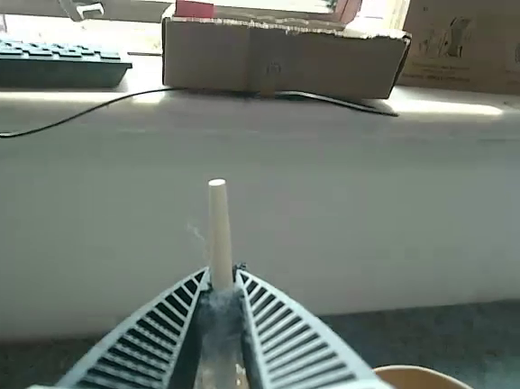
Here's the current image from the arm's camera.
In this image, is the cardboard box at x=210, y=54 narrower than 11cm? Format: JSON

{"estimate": true}

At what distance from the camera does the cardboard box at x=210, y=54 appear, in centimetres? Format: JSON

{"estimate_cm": 30.2}

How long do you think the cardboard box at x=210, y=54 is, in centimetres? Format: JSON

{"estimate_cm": 18.2}

